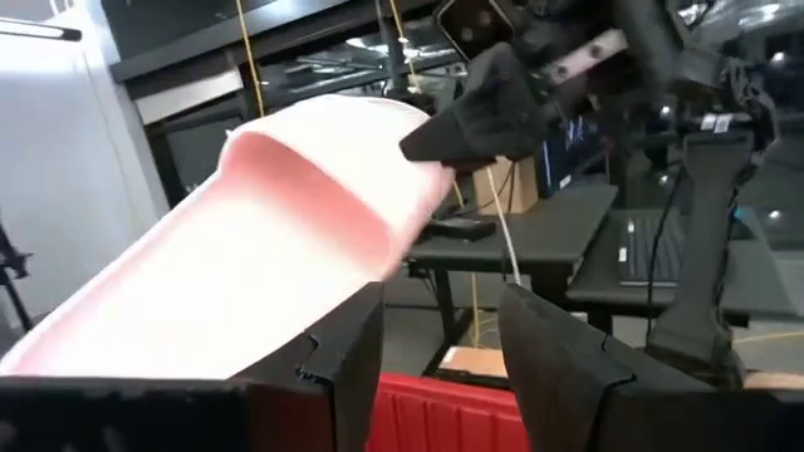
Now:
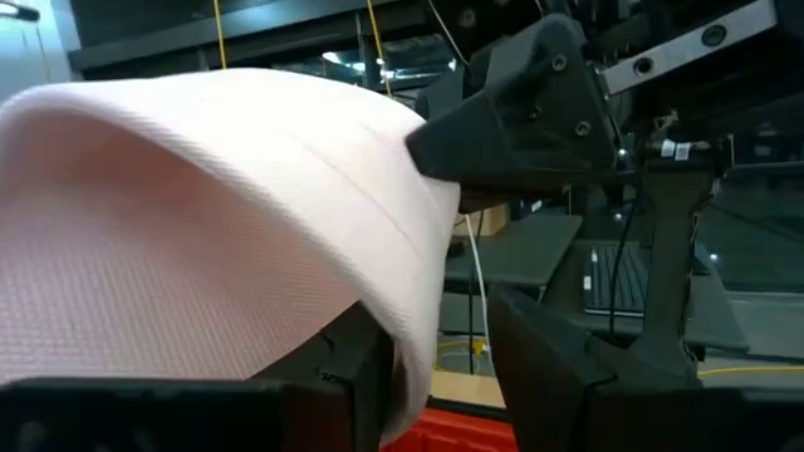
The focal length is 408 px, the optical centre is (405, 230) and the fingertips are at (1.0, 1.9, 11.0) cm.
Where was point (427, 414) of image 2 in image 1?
[461, 391]
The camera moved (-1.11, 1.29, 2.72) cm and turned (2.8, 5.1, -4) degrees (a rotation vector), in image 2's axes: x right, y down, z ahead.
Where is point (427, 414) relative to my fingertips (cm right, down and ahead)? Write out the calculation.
Same point in image 1: (461, 391)
Lens distortion: small
Without the rotation = (461, 391) rotated by (-2.8, -5.1, 4) degrees = (413, 416)
Parallax in x = 413 − 427 = -14 px
Pixels from centre = 413 − 405 = 8 px
Depth = (focal length × move right − pixels from centre × move ahead) / parallax = (408 × (-1.11) − 8 × 2.72) / (-14) = (-452.88 − 21.76) / (-14) = -474.64 / (-14) = 33.9 cm
Right of the camera = (x − centre x) × depth / focal length = (427 − 405) × 33.9 / 408 = 1.8 cm
Down from the camera = (y − centre y) × depth / focal length = (414 − 230) × 33.9 / 408 = 15.3 cm
From the fingertips = (right, down, depth) − fingertips = (1.8, 15.3, 33.9) − (1.0, 1.9, 11.0) = (0.8, 13.4, 22.9) cm
If I closed now, would that point be between the fingertips? no
